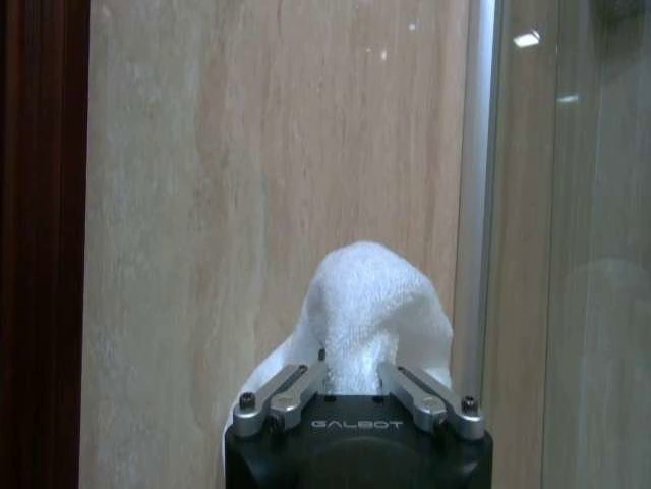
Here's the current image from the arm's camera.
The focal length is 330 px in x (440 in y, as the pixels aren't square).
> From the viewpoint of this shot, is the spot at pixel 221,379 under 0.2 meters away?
nope
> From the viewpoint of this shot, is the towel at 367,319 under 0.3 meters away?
yep
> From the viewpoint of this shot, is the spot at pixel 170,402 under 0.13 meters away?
nope
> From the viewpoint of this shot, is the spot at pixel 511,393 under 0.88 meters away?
yep
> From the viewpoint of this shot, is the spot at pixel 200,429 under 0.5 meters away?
yep
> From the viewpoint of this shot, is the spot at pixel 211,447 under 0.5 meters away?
yep
